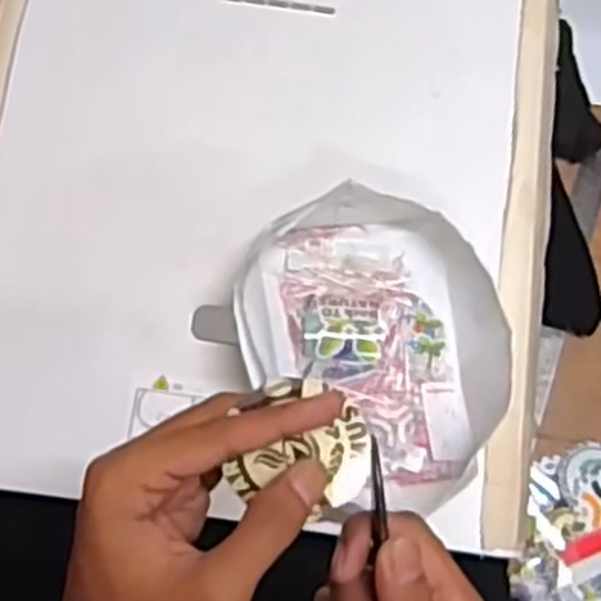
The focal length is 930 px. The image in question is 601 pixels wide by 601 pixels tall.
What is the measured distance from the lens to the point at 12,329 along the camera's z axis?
597mm

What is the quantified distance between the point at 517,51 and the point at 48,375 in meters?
0.40

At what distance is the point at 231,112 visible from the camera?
25.33 inches

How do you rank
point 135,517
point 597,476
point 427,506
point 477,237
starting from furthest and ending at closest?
point 597,476
point 477,237
point 427,506
point 135,517

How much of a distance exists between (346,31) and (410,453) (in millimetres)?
302

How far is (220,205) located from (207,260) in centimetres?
4.0

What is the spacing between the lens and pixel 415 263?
615mm

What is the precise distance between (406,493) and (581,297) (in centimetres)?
30.7

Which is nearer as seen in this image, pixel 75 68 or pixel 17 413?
pixel 17 413

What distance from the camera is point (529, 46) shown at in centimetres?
66.6

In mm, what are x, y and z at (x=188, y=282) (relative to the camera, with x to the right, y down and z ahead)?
(-74, -12, 610)

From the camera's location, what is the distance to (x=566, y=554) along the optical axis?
0.74m

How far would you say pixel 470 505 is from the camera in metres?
0.58

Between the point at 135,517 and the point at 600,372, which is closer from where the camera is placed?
the point at 135,517

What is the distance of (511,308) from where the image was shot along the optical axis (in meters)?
0.62

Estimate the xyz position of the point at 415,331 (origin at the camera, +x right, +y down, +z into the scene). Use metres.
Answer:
(0.073, 0.019, 0.598)

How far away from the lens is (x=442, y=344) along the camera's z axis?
23.50 inches

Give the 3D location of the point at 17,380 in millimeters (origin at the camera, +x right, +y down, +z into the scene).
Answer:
(-182, 51, 589)

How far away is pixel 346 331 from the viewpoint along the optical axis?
0.59 m

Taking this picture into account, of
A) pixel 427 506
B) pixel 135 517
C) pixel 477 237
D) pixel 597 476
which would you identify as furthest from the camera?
pixel 597 476

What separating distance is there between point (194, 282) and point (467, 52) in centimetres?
25.7

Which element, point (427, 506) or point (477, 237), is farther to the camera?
point (477, 237)

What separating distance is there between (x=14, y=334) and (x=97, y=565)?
0.28 meters
